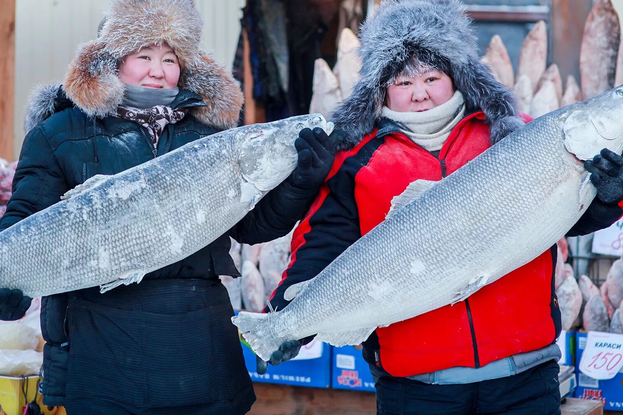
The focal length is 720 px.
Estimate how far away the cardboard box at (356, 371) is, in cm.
394.1
